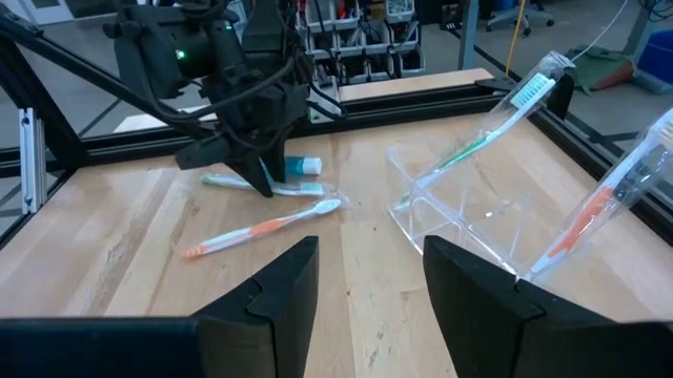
How far does point column 621, row 41 lie from the point of view of this shot in m? Answer in a sentence.

It's 2.617 m away.

How much more distant from the viewpoint is point column 434, row 35 than point column 255, row 118 in m? Tell me briefly.

By about 2.964 m.

Which is closer to the camera if you compare point column 636, row 109 and point column 387, row 250? Tell me briefly.

Point column 387, row 250, I think.

Please tell me the depth of point column 432, row 212 as seen from the camera. I need it in m. Tell me briefly.

Maybe 0.378 m.

If I'm looking through this camera, how far away is point column 341, row 257 in m? Answer in a sentence.

The depth is 0.341 m.

